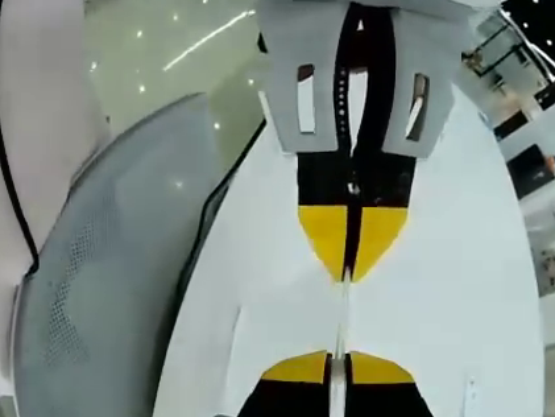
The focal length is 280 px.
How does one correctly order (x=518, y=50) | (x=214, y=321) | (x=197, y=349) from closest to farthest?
(x=197, y=349) → (x=214, y=321) → (x=518, y=50)

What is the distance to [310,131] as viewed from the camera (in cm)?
10.6

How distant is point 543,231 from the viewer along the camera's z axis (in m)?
1.826

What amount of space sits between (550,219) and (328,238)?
3.028 meters

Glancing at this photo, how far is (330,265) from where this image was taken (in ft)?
0.431

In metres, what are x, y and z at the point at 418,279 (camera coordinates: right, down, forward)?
(0.276, 0.142, 0.490)

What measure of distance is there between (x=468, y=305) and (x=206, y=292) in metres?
0.577

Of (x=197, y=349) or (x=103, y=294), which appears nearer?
(x=103, y=294)

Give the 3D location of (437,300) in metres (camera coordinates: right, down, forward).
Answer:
(0.322, 0.191, 0.483)

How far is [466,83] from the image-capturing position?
13.151ft

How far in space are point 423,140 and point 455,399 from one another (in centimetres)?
58.0

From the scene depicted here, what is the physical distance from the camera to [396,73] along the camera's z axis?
0.293ft

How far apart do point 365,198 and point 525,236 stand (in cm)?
128.4

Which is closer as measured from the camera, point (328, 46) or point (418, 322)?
point (328, 46)

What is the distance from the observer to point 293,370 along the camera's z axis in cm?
8.5

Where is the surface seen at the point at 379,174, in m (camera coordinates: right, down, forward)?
(0.041, -0.014, 0.107)

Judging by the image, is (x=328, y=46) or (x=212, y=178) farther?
(x=212, y=178)

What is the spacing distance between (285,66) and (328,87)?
0.019 metres

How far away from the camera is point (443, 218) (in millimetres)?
621

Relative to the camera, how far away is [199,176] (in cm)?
37.6

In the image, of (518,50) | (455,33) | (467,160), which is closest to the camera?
(455,33)

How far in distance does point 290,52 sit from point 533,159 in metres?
2.871

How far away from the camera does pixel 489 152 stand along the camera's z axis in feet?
3.512
